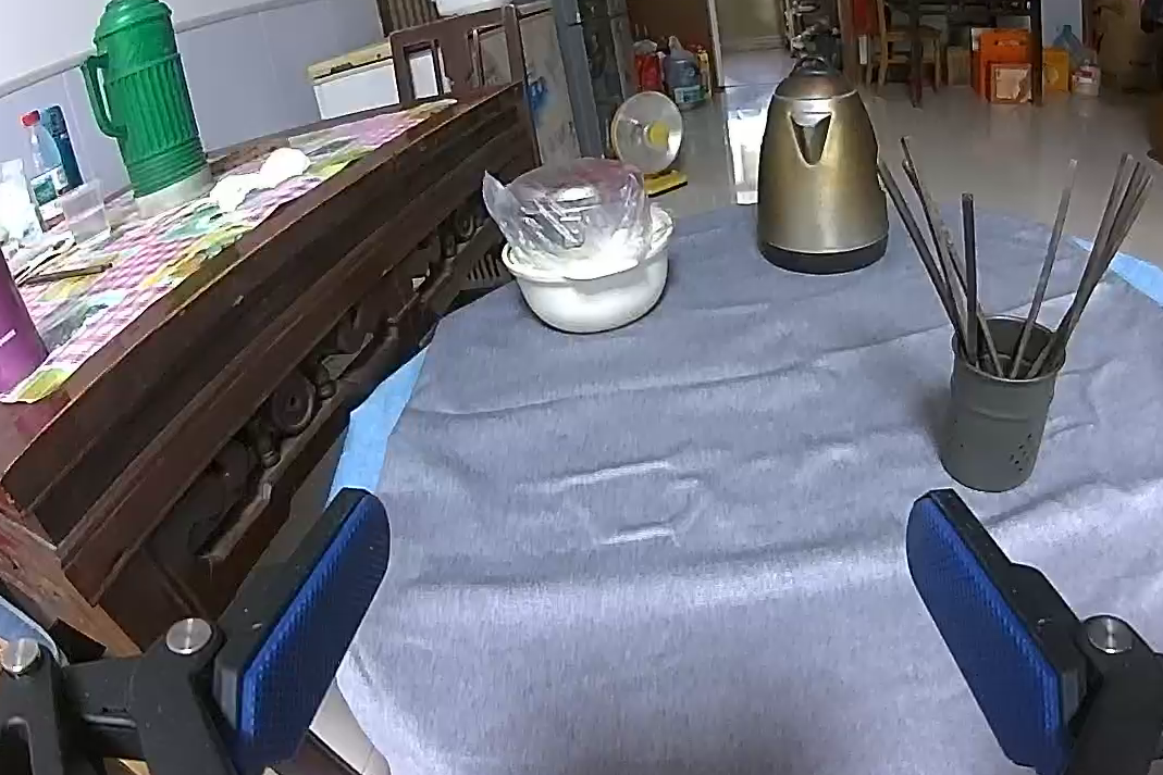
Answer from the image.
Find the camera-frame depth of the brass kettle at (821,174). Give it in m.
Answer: 0.669 m
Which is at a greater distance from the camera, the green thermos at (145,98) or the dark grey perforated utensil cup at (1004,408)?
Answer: the green thermos
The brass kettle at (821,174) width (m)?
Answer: 0.131 m
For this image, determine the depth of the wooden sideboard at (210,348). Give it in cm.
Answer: 43.2 cm
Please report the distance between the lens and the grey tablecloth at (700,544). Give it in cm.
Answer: 41.7 cm
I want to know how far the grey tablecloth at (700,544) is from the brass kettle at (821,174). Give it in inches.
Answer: 16.3 in
